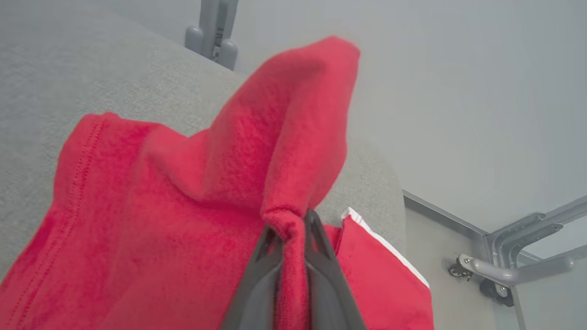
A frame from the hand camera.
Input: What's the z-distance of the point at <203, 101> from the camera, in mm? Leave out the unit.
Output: 317
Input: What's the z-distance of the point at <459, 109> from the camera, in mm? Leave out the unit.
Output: 590
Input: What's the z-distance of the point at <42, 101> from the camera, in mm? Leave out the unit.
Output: 237
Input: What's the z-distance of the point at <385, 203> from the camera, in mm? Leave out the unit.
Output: 336
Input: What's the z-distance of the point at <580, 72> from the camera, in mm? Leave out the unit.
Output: 490
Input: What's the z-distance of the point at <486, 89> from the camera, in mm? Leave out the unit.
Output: 552
